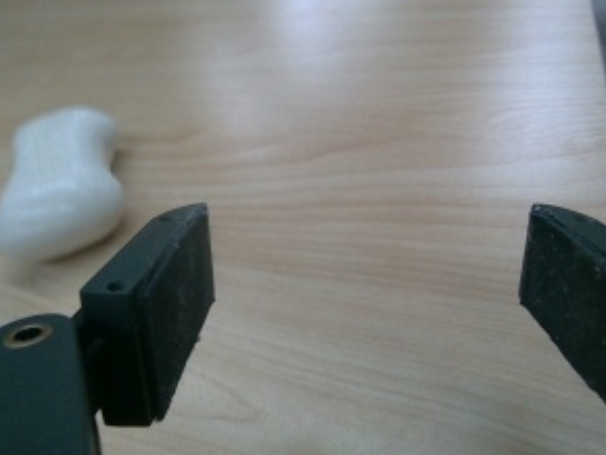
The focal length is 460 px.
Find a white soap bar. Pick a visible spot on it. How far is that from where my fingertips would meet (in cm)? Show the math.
Where the fingertips would meet: at (367, 234), depth ~ 11.2 cm
White soap bar: at (59, 207), depth ~ 17.0 cm
Ahead = object depth - fingertip depth = 17.0 - 11.2 = 5.8 cm
Right of the fingertips ~ -11.1 cm
Down from the fingertips ~ -0.7 cm
Total distance = sqrt(ahead**2 + right**2 + down**2) = sqrt(5.8**2 + (-11.1)**2 + (-0.7)**2) = 12.5 cm
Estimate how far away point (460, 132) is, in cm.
20.6
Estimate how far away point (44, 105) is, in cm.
29.7
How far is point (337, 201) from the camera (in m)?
0.186
